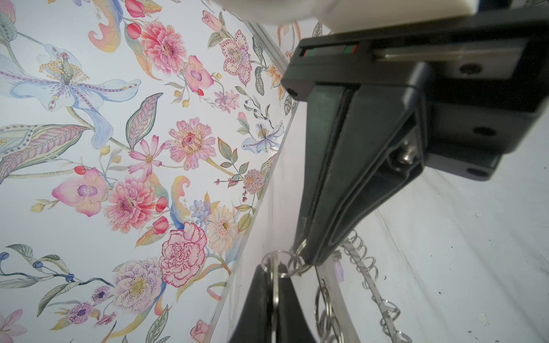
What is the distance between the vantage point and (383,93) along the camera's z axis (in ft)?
0.23

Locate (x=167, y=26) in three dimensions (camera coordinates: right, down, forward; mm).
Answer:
(-299, -375, 551)

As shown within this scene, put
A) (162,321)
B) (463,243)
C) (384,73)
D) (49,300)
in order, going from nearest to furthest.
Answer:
(384,73) → (463,243) → (49,300) → (162,321)

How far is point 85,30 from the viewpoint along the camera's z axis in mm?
434

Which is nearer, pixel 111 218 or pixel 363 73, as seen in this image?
pixel 363 73

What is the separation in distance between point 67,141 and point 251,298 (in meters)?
0.55

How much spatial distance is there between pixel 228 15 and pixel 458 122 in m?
0.81

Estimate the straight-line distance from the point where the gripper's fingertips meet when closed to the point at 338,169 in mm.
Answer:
59

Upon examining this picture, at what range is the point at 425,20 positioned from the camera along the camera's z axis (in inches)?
2.86

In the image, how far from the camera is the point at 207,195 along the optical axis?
616mm

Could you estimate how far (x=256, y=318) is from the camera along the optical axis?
2.48 inches

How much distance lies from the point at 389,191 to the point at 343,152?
0.149ft

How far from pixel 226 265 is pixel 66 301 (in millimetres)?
367

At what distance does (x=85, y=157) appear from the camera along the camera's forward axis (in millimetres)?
426

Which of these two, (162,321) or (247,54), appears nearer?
(162,321)

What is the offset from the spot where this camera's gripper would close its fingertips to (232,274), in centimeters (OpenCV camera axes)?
(-12.8, 28.1, 53.9)

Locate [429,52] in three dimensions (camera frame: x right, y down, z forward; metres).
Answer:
(0.058, -0.039, 0.070)

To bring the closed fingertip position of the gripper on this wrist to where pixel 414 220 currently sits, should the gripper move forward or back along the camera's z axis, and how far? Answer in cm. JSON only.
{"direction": "forward", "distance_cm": 26.7}

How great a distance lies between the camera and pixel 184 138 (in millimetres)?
578

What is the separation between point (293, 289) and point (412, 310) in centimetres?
35.6

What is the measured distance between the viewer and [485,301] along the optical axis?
263 mm

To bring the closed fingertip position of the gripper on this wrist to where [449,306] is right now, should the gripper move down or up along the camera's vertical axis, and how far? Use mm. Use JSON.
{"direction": "down", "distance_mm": 141}

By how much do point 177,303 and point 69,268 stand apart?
261mm

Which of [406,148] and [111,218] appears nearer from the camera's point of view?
[406,148]

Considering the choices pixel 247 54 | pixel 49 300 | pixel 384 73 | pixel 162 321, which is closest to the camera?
pixel 384 73

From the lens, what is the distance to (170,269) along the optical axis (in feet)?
1.74

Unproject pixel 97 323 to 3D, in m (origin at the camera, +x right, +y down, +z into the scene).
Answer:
(-0.384, 0.325, 0.426)
